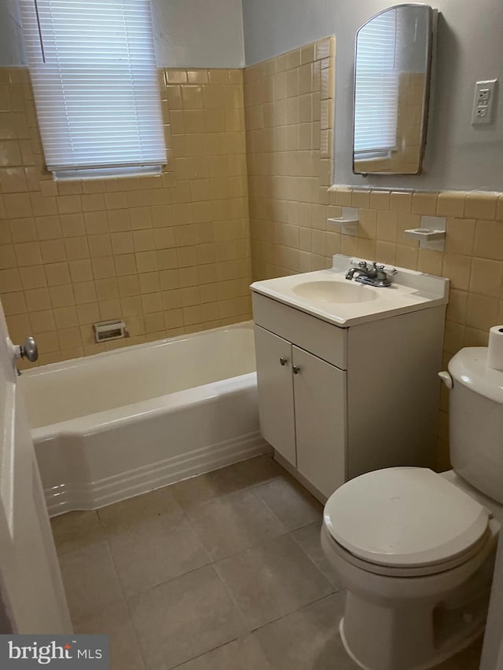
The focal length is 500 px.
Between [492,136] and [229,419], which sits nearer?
[492,136]

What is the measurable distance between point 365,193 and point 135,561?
64.3 inches

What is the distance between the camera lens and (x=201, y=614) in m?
1.57

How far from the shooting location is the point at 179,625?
5.06ft

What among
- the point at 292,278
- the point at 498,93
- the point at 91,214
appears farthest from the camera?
the point at 91,214

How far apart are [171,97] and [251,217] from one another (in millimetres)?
759

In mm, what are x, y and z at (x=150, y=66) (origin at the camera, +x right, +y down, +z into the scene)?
(-500, -1331, 2480)

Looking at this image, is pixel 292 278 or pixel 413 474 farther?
pixel 292 278

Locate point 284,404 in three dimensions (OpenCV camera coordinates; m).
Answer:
(0.13, 0.27, 1.98)

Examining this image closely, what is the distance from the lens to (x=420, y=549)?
3.98 feet

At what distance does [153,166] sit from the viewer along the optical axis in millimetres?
2617

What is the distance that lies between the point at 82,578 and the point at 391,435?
118 centimetres

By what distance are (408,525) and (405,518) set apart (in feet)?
0.08

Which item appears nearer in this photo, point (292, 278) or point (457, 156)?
point (457, 156)

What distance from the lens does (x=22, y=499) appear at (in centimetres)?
84

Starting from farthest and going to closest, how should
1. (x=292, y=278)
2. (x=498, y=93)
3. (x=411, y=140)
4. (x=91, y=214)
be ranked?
(x=91, y=214) > (x=292, y=278) > (x=411, y=140) > (x=498, y=93)

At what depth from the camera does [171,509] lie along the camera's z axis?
2.04 metres

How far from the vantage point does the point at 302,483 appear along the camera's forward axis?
2139 mm

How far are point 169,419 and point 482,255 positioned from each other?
1.37 metres

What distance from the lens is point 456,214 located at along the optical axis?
1613 millimetres

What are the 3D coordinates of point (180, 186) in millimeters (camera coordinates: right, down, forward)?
(-383, -801, 2701)

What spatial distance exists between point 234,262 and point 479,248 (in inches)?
64.6

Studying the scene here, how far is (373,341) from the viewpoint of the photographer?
1607 mm
